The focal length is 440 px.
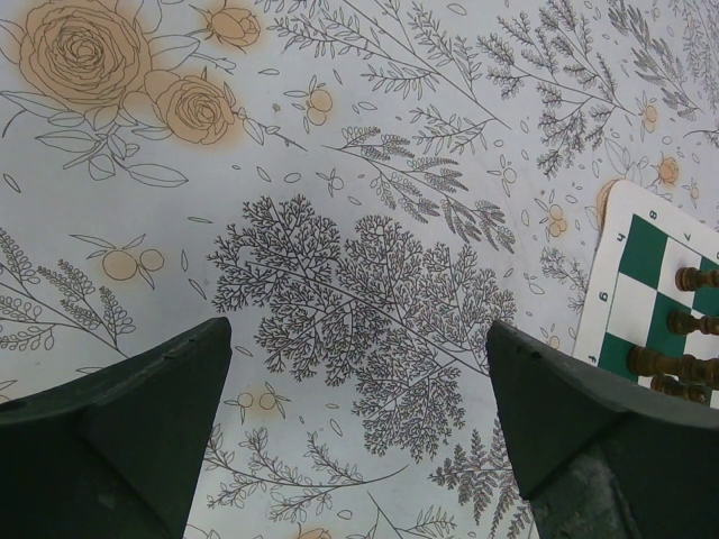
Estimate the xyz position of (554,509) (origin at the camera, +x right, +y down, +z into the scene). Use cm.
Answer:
(4.2, 5.1, 9.4)

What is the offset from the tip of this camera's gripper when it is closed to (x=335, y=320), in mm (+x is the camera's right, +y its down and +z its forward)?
(-9, 1, 42)

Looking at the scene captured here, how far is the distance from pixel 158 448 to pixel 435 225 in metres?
0.152

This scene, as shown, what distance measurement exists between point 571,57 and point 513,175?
8.5cm

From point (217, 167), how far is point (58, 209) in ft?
0.187

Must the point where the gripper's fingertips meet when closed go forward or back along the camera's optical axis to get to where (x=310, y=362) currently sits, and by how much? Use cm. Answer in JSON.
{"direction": "forward", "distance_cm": 3.7}

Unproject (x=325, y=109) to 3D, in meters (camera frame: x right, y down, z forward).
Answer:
(-0.016, -0.072, 0.191)

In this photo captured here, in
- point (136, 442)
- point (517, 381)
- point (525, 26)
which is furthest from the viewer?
point (525, 26)

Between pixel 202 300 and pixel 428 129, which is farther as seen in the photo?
pixel 428 129

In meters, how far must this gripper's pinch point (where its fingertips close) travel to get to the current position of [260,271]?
0.053

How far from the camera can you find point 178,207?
0.167 meters

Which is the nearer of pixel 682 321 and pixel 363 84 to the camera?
pixel 363 84

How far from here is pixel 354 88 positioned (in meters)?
0.197

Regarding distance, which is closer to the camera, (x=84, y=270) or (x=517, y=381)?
(x=517, y=381)

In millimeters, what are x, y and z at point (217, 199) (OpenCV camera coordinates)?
(-57, -29, 173)

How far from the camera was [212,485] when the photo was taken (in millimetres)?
170

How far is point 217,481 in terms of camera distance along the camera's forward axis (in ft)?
0.560

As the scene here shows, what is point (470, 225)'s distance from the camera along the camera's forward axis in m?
0.219

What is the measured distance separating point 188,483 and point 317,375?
77mm

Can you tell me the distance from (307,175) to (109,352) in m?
0.103

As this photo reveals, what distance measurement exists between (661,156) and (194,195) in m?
0.283

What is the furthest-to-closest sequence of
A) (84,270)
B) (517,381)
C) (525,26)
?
(525,26), (84,270), (517,381)

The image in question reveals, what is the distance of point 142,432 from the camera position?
0.307 ft

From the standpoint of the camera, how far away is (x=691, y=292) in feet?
0.934

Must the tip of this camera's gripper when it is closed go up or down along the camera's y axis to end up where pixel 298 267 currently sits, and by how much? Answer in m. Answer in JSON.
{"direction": "up", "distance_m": 0.022}

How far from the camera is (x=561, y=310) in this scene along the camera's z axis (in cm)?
24.2

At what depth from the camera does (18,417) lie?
0.213 ft
